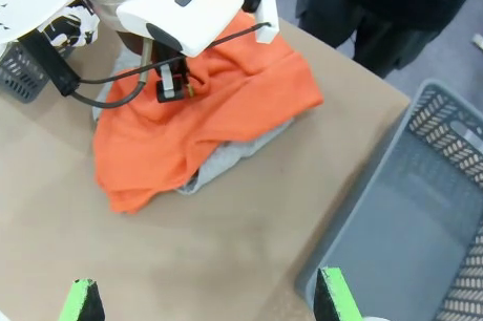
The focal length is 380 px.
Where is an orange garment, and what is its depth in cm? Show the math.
Position in the image: (202, 119)
Opposite edges: (96, 180), (296, 51)
Apparent span = sqrt((296 - 96)**2 + (180 - 51)**2) = 238 px
Actual span ~ 29.4 cm
Distance from the camera = focal length * actual span / apparent span = 380 * 29.4 / 238 = 46.9 cm
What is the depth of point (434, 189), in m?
0.49
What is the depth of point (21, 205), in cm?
49.0
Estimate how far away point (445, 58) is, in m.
1.52
